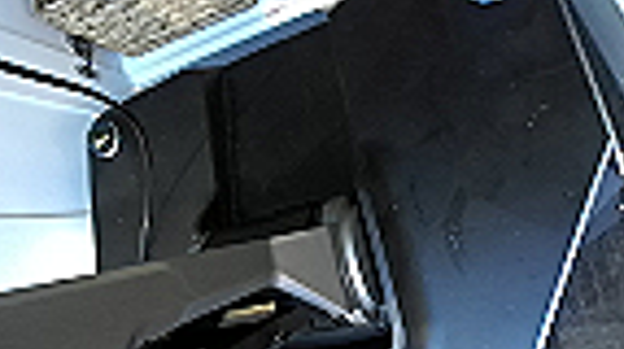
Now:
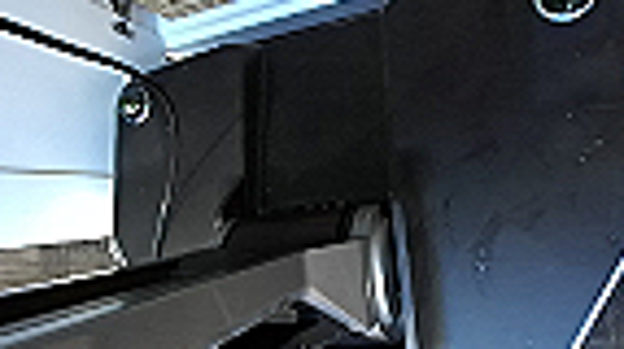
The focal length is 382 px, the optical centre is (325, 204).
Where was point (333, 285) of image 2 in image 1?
[306, 271]
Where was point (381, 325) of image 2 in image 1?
[364, 311]
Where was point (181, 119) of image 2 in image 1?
[152, 147]
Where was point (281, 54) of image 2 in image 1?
[241, 72]
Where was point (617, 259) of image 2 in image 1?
[577, 214]
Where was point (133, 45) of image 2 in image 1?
[100, 86]
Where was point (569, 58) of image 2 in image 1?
[503, 35]
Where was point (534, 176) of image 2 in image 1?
[489, 148]
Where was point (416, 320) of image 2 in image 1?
[399, 306]
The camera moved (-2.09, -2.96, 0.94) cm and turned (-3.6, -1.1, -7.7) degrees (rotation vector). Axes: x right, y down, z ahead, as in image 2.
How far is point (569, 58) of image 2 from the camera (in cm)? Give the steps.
Same point in image 1: (503, 35)
Lens distortion: small
With the camera's turn undone = (503, 35) rotated by (3.6, 1.1, 7.7) degrees = (541, 31)
Shift in x = 541 - 569 = -28 px
Pixels from centre = 541 - 325 = 216 px
Depth = (focal length * move right - pixels from centre * move ahead) / shift = (382 * (-2.09) - 216 * 0.94) / (-28) = (-798.38 - 203.04) / (-28) = -1001.42 / (-28) = 35.8 cm
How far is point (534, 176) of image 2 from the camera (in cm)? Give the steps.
Same point in image 1: (489, 148)
Lens distortion: small
With the camera's turn undone = (489, 148) rotated by (3.6, 1.1, 7.7) degrees = (507, 146)
Shift in y = 146 - 176 = -30 px
Pixels from centre = 146 - 204 = -58 px
Depth = (focal length * move down - pixels from centre * move ahead) / shift = (382 * (-2.96) - (-58) * 0.94) / (-30) = (-1130.72 - (-54.52)) / (-30) = -1076.2 / (-30) = 35.9 cm
